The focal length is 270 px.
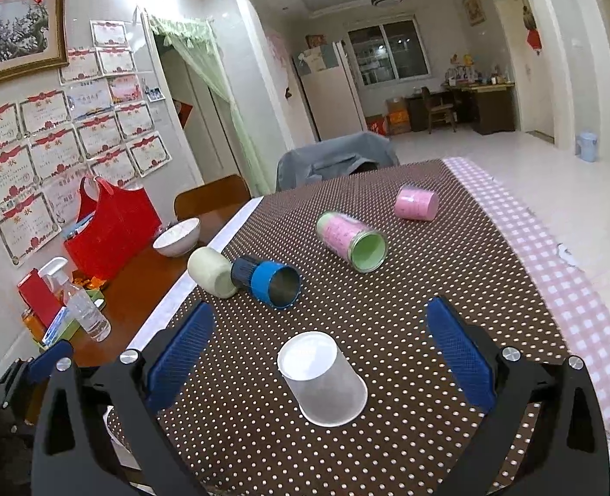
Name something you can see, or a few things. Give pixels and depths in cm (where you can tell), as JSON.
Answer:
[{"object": "pink checked cloth", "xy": [571, 286]}, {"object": "brown dotted tablecloth", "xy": [362, 286], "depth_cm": 38.7}, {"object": "white paper cup", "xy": [324, 381], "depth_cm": 19.4}]

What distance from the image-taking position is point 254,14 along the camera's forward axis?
180.4cm

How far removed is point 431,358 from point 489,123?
391.2 centimetres

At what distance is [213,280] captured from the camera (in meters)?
0.436

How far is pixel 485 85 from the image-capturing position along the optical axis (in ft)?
8.245

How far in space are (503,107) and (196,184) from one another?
3898 millimetres

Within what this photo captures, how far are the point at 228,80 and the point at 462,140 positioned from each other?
2951 mm

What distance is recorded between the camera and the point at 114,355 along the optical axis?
0.403m

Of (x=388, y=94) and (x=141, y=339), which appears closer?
(x=141, y=339)

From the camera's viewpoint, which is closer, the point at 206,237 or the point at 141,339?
the point at 141,339

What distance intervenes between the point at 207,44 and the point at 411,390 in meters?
2.628

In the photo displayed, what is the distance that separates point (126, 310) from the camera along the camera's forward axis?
54.4cm

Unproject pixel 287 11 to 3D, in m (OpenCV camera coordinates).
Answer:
(-0.318, -3.467, 2.809)

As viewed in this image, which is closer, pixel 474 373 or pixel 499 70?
pixel 474 373

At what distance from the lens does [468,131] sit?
3.168m

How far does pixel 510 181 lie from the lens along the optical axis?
170.6 centimetres

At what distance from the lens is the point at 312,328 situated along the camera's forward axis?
1.147 feet

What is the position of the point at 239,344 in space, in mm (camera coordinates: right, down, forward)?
(-95, 139, 362)
